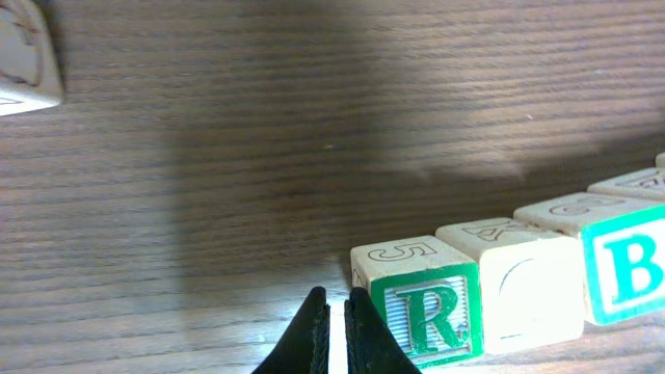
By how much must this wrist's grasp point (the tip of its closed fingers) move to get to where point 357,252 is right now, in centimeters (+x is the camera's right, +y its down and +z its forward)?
(0.8, -1.3, 1.3)

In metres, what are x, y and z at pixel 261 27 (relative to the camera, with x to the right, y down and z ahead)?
(-0.023, -0.051, 0.106)

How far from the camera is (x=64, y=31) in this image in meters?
0.099

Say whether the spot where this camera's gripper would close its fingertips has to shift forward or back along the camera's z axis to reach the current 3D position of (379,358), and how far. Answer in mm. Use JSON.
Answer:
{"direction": "back", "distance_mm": 34}

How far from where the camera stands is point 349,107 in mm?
111

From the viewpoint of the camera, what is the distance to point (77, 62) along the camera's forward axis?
10.0cm

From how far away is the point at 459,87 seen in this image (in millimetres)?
115

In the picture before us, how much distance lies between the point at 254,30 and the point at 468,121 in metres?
0.077

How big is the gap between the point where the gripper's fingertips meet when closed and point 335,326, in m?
0.026

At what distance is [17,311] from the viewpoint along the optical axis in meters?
0.104

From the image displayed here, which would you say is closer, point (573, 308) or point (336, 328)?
point (573, 308)

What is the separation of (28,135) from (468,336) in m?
0.140

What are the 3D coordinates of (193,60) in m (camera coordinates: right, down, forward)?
(-0.044, -0.039, 0.104)

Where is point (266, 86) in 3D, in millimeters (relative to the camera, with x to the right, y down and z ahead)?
(-22, -32, 108)

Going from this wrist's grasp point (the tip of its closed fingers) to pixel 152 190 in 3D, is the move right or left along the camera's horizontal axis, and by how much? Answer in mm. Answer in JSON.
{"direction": "left", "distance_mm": 57}

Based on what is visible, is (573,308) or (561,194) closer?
(573,308)

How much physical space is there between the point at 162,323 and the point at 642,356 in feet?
0.599

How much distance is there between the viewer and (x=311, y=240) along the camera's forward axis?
114 millimetres

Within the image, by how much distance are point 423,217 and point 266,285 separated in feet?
0.192

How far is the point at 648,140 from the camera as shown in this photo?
0.413ft

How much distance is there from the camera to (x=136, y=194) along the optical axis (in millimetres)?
106

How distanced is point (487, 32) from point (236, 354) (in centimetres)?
14.0

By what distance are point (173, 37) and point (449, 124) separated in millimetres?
93

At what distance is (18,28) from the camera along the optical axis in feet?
0.286
